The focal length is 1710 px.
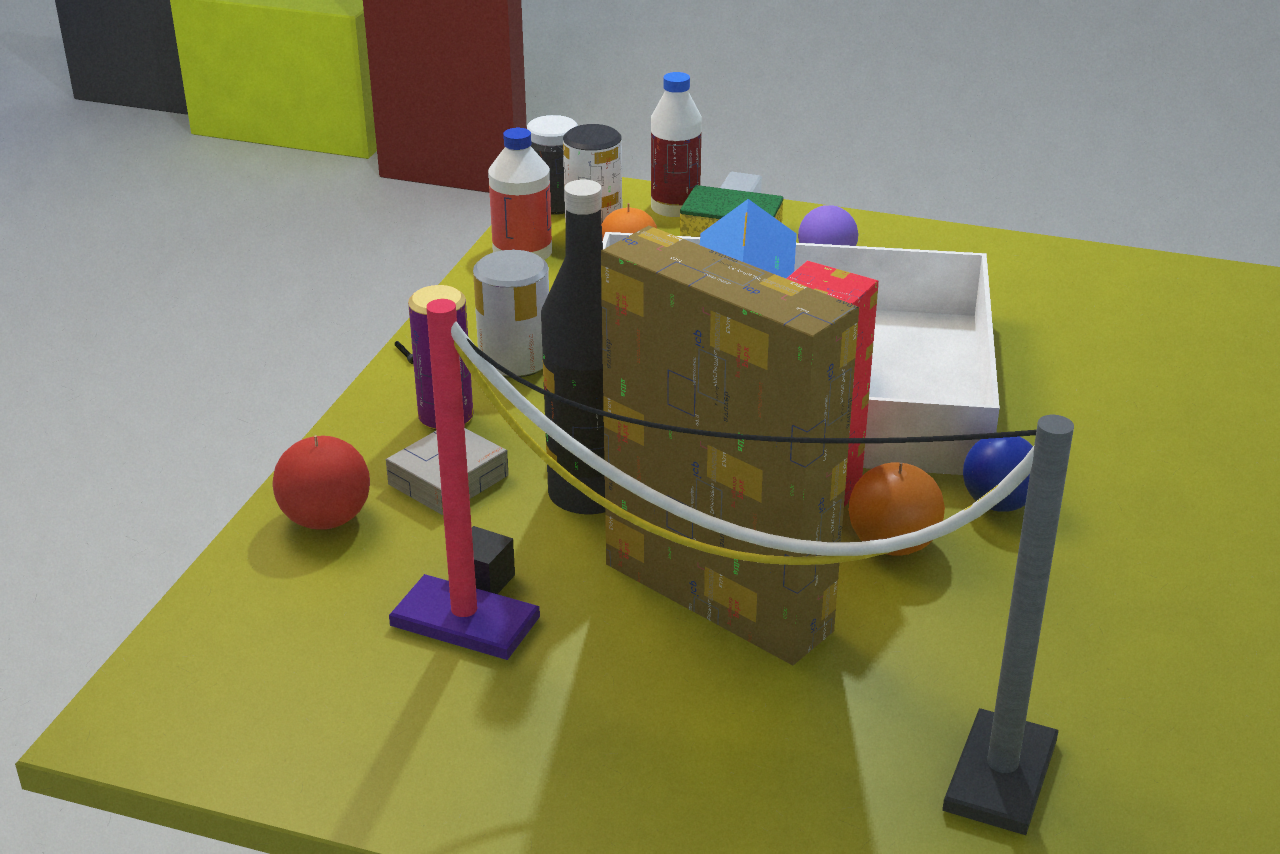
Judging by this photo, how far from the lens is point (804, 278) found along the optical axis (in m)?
1.434

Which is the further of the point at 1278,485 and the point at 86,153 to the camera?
the point at 86,153

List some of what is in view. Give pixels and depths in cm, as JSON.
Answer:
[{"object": "bottle", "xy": [520, 197], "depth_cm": 186.8}, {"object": "ball", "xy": [828, 227], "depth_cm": 186.6}]

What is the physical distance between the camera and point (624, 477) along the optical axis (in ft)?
4.074

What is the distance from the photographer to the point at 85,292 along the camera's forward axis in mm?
3514

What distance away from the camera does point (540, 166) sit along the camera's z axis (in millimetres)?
1872

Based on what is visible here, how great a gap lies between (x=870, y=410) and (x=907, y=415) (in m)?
0.034

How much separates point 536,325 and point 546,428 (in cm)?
45.4

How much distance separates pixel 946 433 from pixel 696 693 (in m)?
0.381

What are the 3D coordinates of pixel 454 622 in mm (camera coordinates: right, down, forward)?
(-149, 157, 1371)

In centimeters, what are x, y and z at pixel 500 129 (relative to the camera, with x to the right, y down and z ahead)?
(-31.1, -66.3, 380.1)

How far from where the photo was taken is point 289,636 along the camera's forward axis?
138.0 centimetres

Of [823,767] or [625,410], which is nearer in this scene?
[823,767]

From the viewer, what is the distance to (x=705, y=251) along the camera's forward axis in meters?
1.288

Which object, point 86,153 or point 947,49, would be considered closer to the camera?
point 86,153

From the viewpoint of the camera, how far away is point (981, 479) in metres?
1.486

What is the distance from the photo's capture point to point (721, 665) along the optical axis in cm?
134.9

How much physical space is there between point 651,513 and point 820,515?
15.9 centimetres
